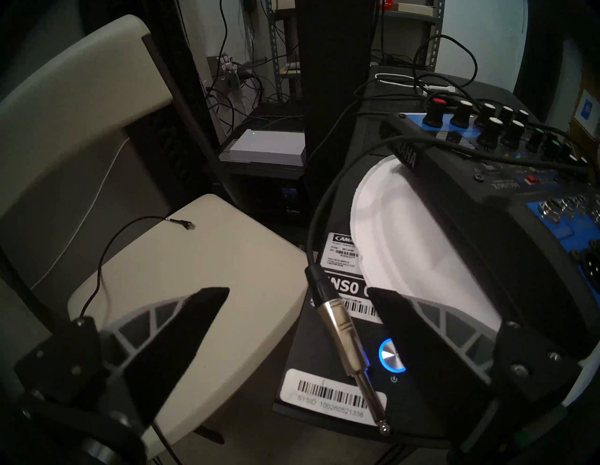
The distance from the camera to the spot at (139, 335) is 6.5 cm.
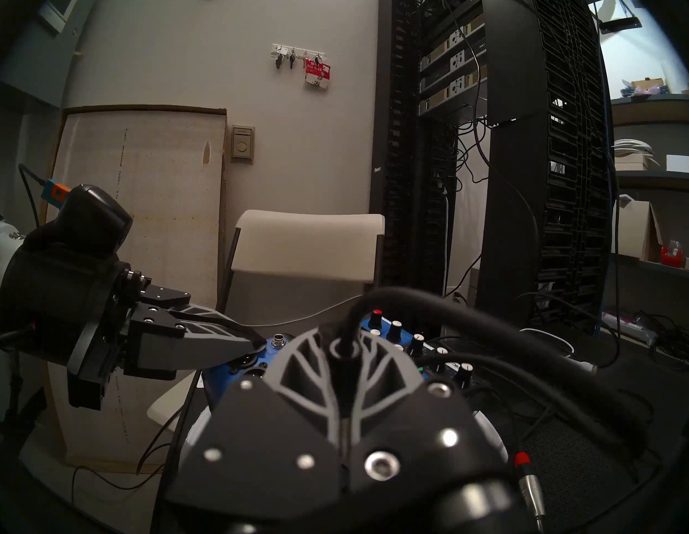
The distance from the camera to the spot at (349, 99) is 107.2 cm.
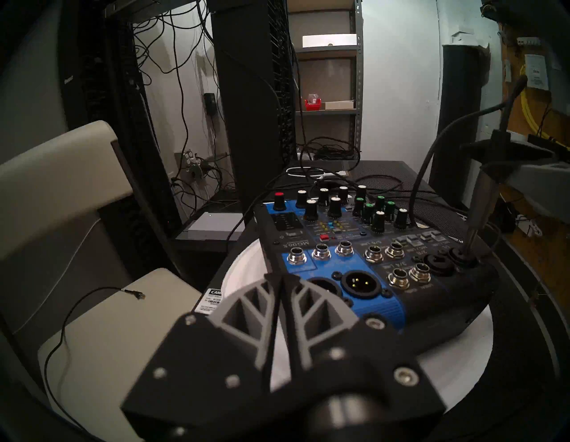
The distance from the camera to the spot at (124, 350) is 38.2 cm.
